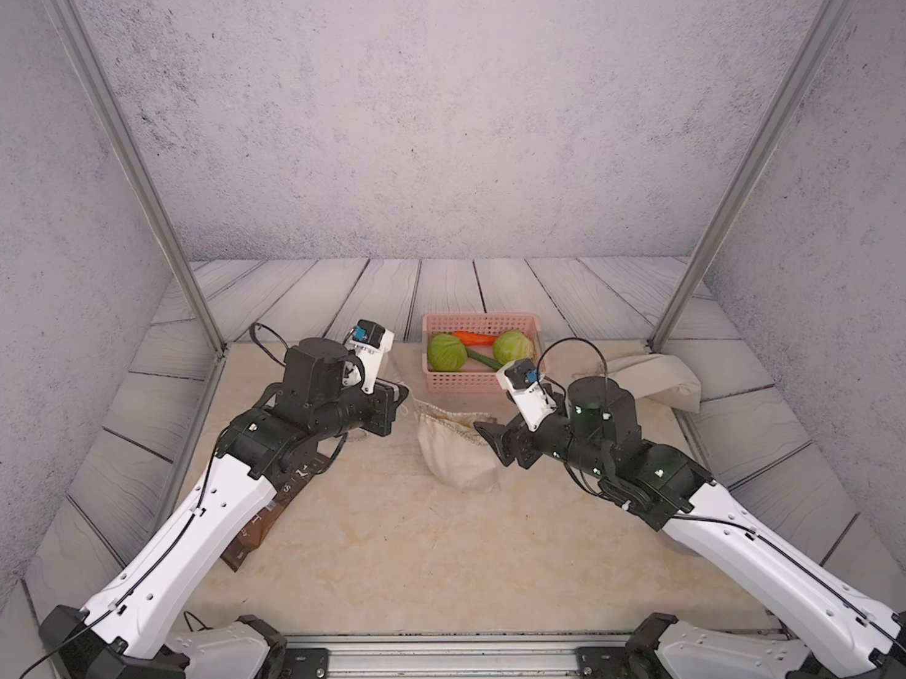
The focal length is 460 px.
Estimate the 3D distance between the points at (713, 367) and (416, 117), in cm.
86.2
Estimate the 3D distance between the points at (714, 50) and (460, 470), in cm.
83.1
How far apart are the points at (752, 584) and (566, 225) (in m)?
0.781
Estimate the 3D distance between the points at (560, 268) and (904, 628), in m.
0.852
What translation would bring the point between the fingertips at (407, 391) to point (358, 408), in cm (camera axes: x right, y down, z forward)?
-6.2, 1.9, -10.8
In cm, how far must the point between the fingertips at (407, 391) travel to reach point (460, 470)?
20.8
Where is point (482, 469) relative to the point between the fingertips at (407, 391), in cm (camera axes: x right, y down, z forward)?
13.1, 14.1, 11.7
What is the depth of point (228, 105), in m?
0.839
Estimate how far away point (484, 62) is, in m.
0.791
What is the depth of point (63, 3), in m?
0.706
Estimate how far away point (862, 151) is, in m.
0.696
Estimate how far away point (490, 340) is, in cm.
120.3
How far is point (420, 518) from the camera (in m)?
0.928
